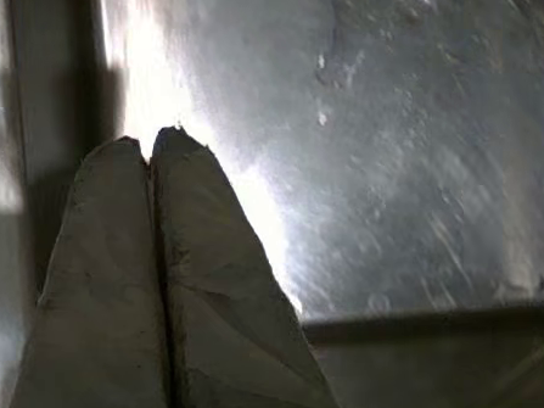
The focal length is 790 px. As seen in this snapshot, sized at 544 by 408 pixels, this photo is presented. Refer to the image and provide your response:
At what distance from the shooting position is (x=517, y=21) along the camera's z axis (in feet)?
1.816

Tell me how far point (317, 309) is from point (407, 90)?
15.2cm

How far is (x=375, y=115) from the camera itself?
1.771 feet

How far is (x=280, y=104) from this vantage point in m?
0.532

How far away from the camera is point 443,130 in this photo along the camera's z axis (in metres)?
0.545

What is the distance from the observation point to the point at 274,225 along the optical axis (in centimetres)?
52.5

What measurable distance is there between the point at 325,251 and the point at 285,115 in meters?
0.091

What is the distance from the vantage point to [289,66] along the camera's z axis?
0.534 m

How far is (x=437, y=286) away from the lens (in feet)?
1.759

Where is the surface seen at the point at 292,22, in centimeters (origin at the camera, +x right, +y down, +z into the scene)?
(1.1, -11.8, 53.6)

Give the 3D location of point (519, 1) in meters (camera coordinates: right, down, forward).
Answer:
(0.151, -0.128, 0.554)

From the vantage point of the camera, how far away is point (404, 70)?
544 millimetres

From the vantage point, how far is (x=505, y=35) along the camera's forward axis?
55.2cm

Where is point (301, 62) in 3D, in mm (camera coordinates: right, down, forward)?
(16, -92, 535)
